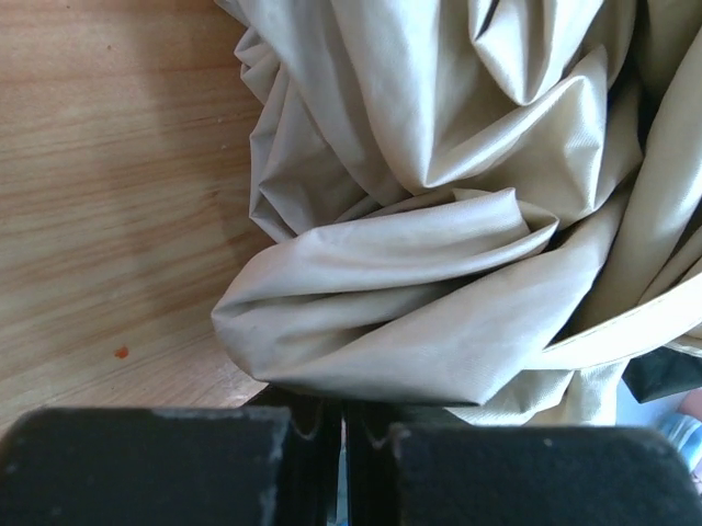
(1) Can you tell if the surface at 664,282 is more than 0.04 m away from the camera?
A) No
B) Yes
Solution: B) Yes
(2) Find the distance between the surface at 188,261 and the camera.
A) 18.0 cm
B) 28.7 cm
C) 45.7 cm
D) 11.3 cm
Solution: D) 11.3 cm
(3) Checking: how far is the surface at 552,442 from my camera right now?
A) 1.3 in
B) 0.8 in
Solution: A) 1.3 in
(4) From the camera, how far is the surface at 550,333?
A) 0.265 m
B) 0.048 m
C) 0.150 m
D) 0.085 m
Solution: D) 0.085 m
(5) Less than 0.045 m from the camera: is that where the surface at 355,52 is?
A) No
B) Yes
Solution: A) No
